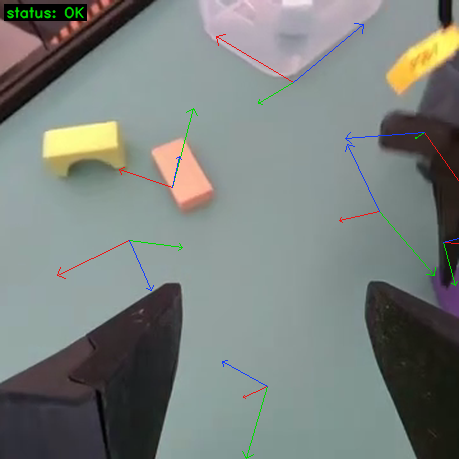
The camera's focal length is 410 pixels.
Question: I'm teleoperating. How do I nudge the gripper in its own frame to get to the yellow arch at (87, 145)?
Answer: left by 13.1cm; up by 0.8cm; forward by 24.0cm

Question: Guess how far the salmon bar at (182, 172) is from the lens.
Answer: 33.6cm

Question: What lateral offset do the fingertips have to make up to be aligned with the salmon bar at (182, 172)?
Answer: left by 5.4cm

